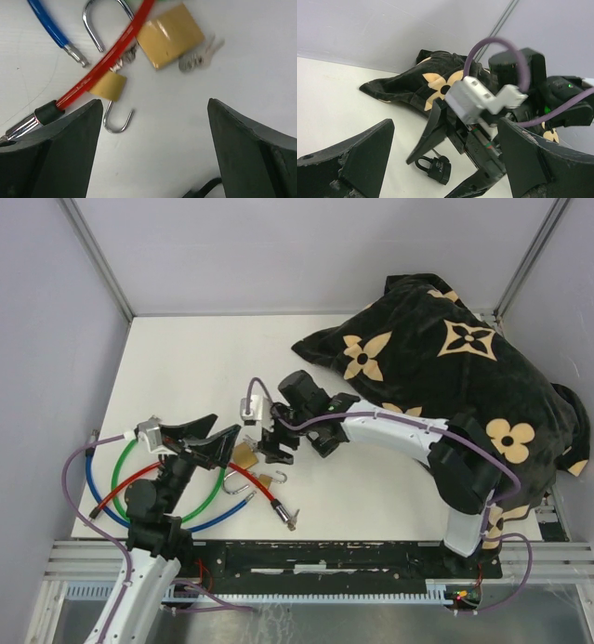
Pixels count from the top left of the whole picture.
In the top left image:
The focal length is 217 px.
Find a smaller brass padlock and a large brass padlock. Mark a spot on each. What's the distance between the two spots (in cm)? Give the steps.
Smaller brass padlock: at (107, 85), depth ~ 24.1 cm
Large brass padlock: at (170, 35), depth ~ 23.8 cm
Gap across the image ~ 8.9 cm
Depth gap = 24.1 - 23.8 = 0.3 cm
Total distance = sqrt(gap across the image**2 + depth gap**2) = sqrt(8.9**2 + 0.3**2) = 8.9 cm
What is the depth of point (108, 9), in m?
0.251
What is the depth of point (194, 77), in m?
0.255
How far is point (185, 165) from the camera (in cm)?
25.4
